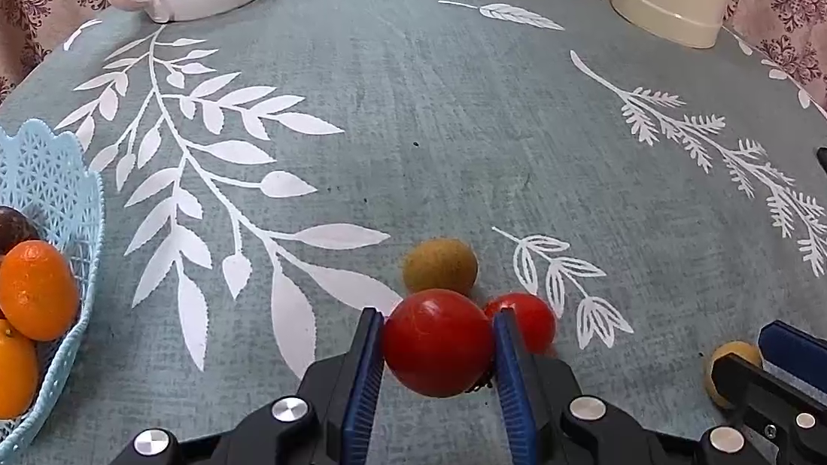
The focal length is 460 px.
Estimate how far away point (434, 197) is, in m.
0.227
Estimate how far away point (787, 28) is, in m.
0.643
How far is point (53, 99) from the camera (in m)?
0.261
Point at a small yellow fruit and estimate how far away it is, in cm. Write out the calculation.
Location: (441, 262)
Edges: (402, 264), (478, 267)
Size in the image = sqrt((478 - 402)**2 + (267 - 264)**2) = 76 px
Actual size ~ 2.9 cm
Distance from the camera = focal length * actual size / size in the image = 460 * 2.9 / 76 = 17.6 cm
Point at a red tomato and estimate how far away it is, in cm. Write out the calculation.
Location: (437, 340)
Edges: (402, 302), (475, 384)
Size in the image = sqrt((475 - 402)**2 + (384 - 302)**2) = 110 px
Actual size ~ 2.9 cm
Distance from the camera = focal length * actual size / size in the image = 460 * 2.9 / 110 = 12.1 cm
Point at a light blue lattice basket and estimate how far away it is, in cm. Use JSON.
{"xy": [56, 191], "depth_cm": 17.2}
